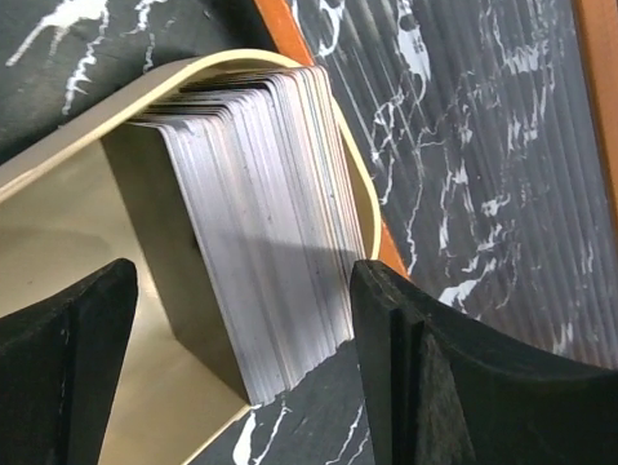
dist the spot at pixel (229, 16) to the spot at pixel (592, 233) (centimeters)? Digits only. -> 28.5
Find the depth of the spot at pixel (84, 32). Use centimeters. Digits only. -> 14.9
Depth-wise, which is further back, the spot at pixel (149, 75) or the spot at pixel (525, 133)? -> spot at pixel (525, 133)
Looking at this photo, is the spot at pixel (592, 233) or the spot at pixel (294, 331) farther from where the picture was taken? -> spot at pixel (592, 233)
